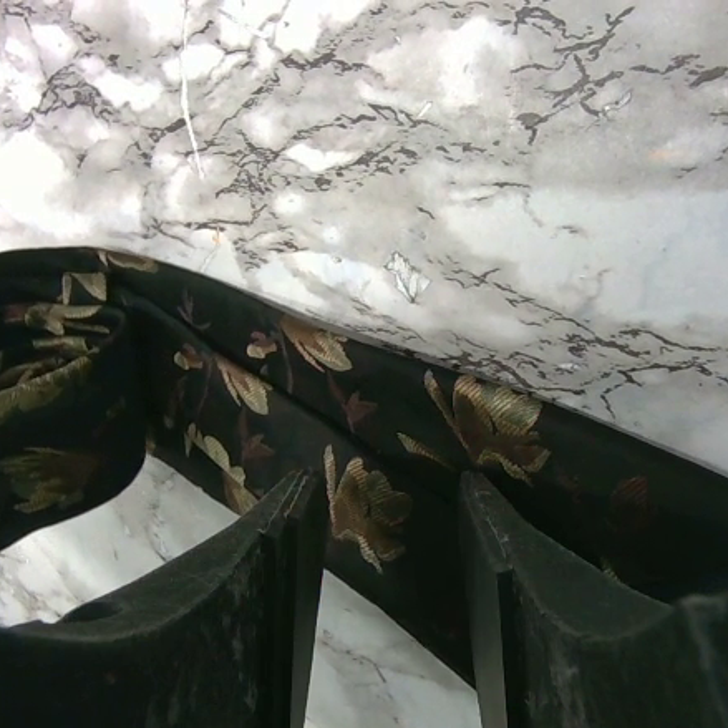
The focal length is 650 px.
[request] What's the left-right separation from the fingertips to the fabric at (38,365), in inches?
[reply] 4.0 to the left
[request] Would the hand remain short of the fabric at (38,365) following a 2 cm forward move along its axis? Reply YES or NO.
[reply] YES
